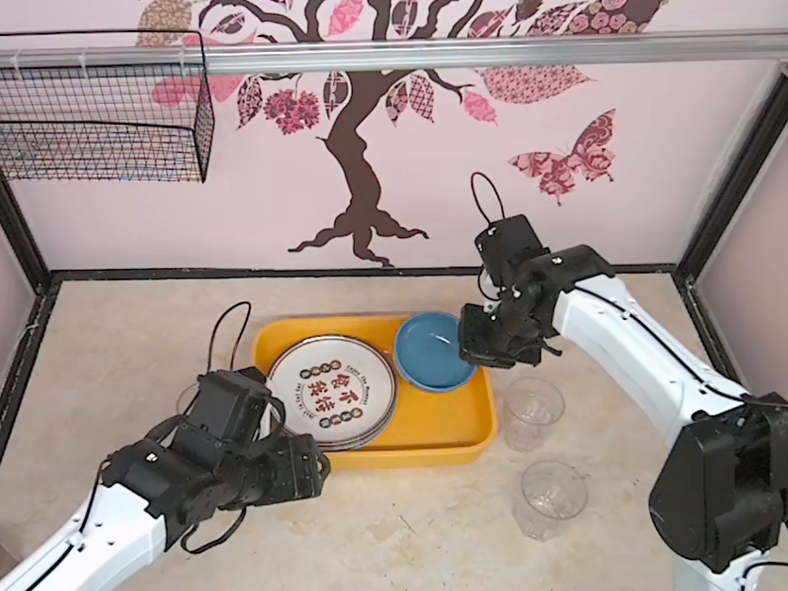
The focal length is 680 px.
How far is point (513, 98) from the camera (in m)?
1.038
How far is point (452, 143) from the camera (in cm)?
109.1
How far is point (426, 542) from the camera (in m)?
0.927
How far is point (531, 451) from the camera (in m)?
1.005
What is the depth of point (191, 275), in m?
1.268
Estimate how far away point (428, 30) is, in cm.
94.2
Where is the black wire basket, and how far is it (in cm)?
(121, 123), 81.1 cm
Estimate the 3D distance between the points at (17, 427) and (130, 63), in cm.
56.7
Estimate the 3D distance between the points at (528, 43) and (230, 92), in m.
0.434
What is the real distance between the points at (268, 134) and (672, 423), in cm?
74.8
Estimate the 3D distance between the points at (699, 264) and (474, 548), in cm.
70.7
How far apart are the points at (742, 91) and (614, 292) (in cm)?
63.3
